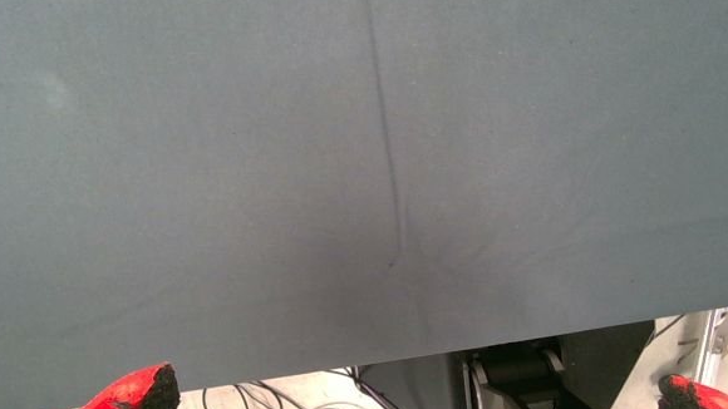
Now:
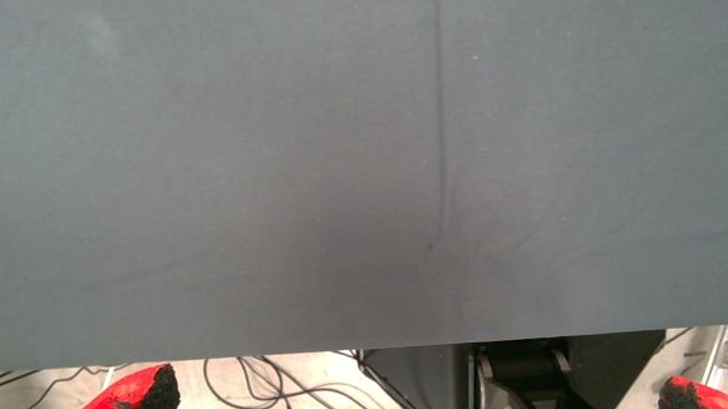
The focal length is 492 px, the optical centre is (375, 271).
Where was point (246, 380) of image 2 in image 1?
[246, 408]
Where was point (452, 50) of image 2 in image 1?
[391, 78]
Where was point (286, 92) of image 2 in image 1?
[238, 130]
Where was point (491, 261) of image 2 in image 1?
[452, 273]
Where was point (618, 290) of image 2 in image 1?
[577, 290]
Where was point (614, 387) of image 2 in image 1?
[609, 382]
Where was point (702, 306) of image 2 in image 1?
[661, 298]
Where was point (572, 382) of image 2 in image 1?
[567, 381]
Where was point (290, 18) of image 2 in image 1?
[234, 61]
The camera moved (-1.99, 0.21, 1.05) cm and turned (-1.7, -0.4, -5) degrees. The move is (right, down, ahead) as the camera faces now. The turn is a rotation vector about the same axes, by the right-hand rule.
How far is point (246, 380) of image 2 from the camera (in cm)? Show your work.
Match in image 1: (246, 408)
Lens distortion: small
Corrected for the turn = (246, 408) rotated by (1.7, 0.4, 5) degrees = (240, 381)
Disparity in x = 240 - 246 = -6 px, too small to triangulate
Depth ~ 138.4 cm
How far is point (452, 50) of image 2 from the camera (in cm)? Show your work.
Match in image 1: (391, 78)
Lens distortion: small
Corrected for the turn = (391, 78) rotated by (1.7, 0.4, 5) degrees = (412, 63)
Disparity in x = 412 - 452 = -40 px
Pixels from centre = 412 - 375 = 37 px
Depth = (focal length * move right - pixels from centre * move ahead) / disparity = (492 * (-1.99) - 37 * 1.05) / (-40) = (-979.08 - 38.85) / (-40) = -1017.93 / (-40) = 25.4 cm
